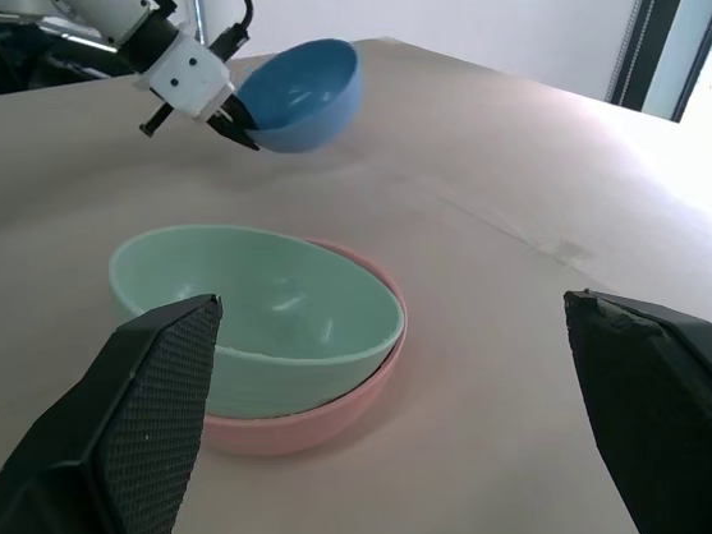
1. I need to know which is nearer the camera, pixel (647, 323) or the pink bowl.
Pixel (647, 323) is nearer the lens.
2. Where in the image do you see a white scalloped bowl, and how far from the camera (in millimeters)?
I can't answer that: there isn't a white scalloped bowl in the photo.
3. Does pixel (537, 148) appear closer to the camera than pixel (626, 348) in this picture? Write 1 for yes and 0 for no.
0
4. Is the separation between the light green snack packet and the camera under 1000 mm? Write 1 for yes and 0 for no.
I can't answer that: there isn't a light green snack packet in the photo.
5. Tell me the distance from the camera to the blue bowl. Measure in millimeters.
The depth is 511 mm.
